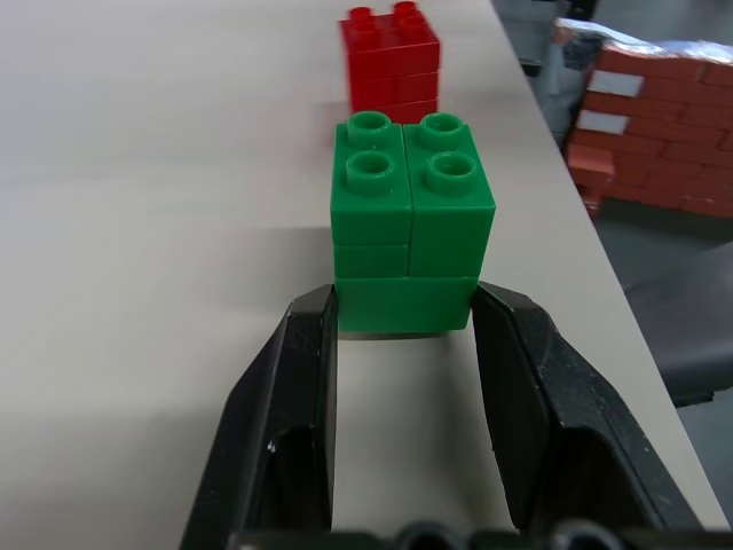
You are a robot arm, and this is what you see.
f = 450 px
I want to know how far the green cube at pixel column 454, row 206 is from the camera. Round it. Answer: about 9 cm
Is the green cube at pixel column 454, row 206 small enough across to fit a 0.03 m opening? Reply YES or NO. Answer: YES
